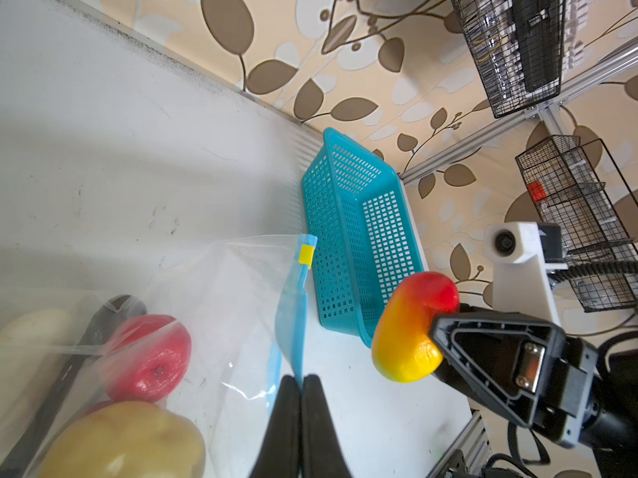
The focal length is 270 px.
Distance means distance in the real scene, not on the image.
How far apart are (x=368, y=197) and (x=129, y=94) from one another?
496mm

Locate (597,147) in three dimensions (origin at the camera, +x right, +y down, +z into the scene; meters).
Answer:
(0.676, -0.209, 0.699)

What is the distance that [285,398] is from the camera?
7.9 centimetres

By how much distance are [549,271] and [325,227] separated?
288mm

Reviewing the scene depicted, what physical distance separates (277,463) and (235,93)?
1.764ft

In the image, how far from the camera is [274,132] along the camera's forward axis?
0.53m

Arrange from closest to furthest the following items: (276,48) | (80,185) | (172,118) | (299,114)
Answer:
(80,185) < (172,118) < (276,48) < (299,114)

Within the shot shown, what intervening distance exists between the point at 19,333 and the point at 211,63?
0.45 metres

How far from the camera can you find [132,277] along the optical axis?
0.27 metres

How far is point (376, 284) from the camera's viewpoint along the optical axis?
1.999 ft

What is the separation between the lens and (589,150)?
2.319 ft

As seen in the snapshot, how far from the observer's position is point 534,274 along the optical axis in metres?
0.22

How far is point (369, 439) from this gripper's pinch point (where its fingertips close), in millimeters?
454

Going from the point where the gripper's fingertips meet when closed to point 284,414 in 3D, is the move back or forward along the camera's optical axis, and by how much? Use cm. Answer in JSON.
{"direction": "back", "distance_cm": 2.0}

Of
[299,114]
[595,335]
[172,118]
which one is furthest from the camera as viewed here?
[595,335]

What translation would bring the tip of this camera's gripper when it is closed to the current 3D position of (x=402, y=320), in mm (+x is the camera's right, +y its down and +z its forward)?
(65, 2, 98)

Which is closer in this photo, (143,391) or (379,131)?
(143,391)

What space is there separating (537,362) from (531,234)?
0.09 meters

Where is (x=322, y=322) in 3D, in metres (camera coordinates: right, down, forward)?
(0.004, 0.128, 0.441)

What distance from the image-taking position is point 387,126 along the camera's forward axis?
73.7 centimetres

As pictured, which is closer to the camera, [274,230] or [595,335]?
[274,230]

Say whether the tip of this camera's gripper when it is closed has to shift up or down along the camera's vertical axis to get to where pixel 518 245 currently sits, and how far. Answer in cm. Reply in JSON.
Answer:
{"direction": "up", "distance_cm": 4.6}

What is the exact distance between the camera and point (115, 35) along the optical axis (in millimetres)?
344

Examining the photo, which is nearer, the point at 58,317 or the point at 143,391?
the point at 143,391

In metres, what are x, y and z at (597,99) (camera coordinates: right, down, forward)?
(0.693, -0.328, 0.716)

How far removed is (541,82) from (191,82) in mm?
549

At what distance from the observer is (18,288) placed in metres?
0.21
